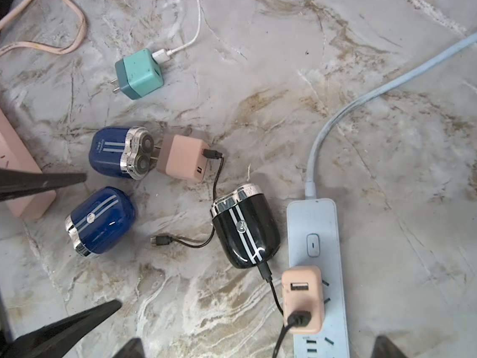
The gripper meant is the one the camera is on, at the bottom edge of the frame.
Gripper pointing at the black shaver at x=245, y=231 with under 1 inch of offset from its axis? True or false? False.
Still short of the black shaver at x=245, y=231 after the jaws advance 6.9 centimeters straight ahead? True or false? True.
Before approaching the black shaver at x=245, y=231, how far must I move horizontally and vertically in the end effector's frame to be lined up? Left 1.4 centimeters and down 5.7 centimeters.
